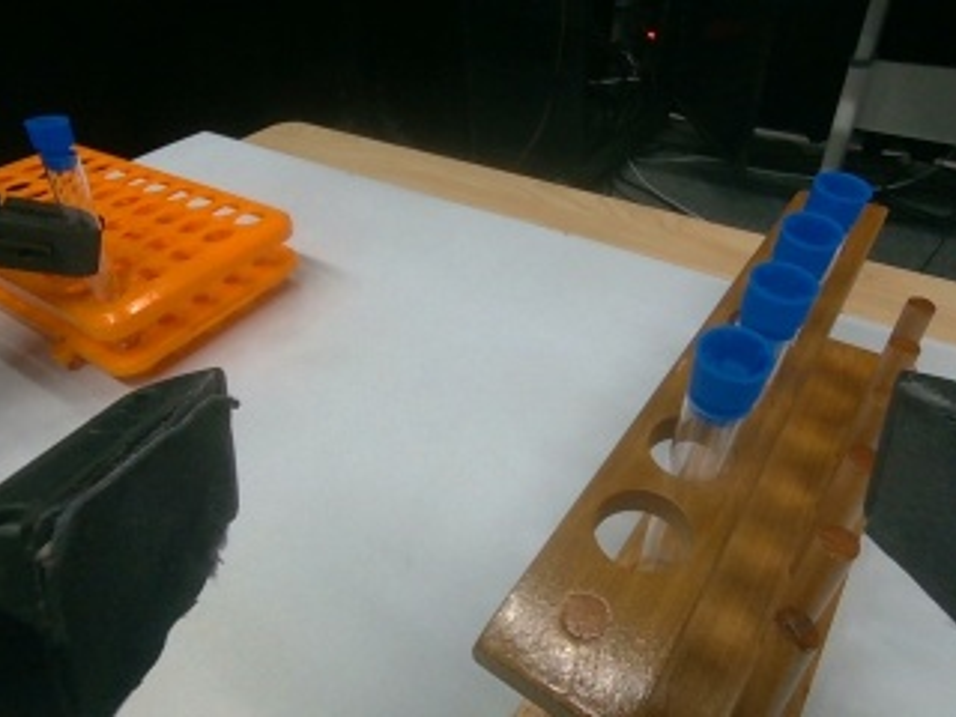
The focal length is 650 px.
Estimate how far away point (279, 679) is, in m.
0.215
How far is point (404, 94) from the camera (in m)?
1.612
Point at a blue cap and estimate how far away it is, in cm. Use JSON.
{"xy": [733, 368], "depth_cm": 14.1}
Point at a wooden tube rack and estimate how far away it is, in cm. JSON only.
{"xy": [616, 634], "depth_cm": 13.3}
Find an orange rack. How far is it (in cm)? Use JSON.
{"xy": [195, 252], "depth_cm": 34.9}
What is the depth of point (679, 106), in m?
2.002
